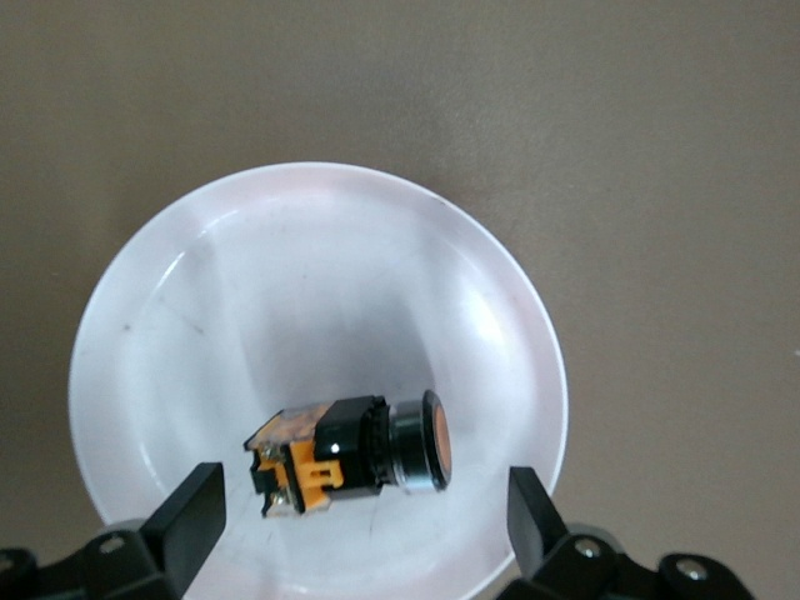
In tool coordinates, the vertical delta from the gripper's pointing axis to the orange switch at (350, 450) is 0.01 m up.
